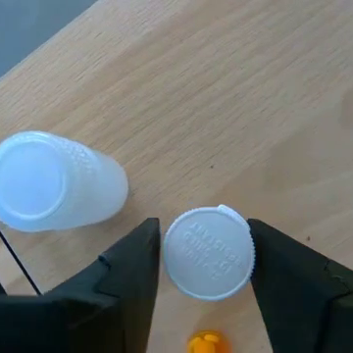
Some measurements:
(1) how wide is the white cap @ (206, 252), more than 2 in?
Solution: No.
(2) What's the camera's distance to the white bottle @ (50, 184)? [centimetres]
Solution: Approx. 9.7 cm.
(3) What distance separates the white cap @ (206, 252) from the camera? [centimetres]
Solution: Approx. 9.2 cm.
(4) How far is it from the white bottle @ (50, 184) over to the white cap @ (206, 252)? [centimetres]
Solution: Approx. 5.2 cm.
